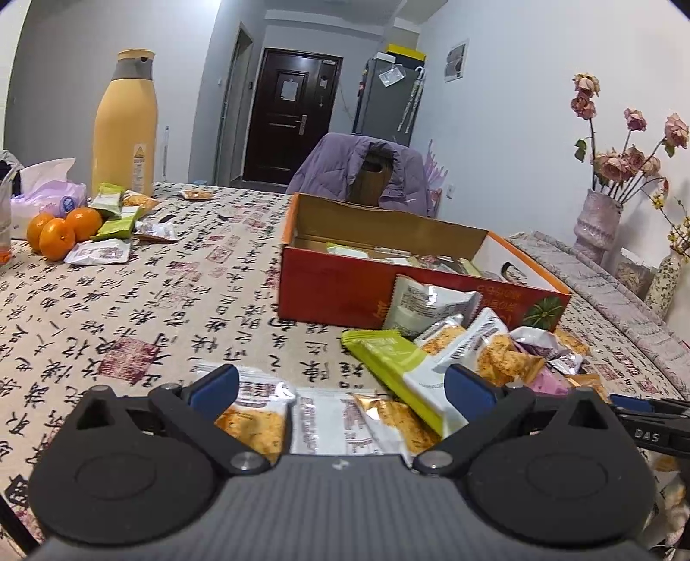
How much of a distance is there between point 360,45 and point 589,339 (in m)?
4.871

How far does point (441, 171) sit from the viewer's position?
2123mm

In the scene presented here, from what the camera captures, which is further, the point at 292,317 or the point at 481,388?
the point at 292,317

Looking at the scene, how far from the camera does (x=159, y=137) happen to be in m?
2.225

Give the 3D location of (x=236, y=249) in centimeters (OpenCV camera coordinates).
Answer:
(-13.7, -4.9, 40.0)

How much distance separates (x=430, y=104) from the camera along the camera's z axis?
2418 millimetres

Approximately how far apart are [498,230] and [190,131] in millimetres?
2425

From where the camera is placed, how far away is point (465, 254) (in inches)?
20.22

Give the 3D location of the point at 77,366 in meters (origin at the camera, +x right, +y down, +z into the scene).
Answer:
(-0.191, 0.056, 0.169)

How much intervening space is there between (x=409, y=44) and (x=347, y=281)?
3934 mm

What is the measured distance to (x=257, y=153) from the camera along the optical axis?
171.69 inches

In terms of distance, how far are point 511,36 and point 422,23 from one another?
2186 millimetres

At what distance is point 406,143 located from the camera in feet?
9.617

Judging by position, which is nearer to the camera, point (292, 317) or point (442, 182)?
point (292, 317)

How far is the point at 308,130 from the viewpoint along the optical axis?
4.317 m

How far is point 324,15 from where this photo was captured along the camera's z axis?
3.251 metres

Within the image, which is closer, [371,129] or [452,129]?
[452,129]

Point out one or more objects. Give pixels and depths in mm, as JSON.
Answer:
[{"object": "yellow bottle", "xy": [125, 129], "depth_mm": 432}, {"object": "green bar wrapper", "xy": [388, 353], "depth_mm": 229}]
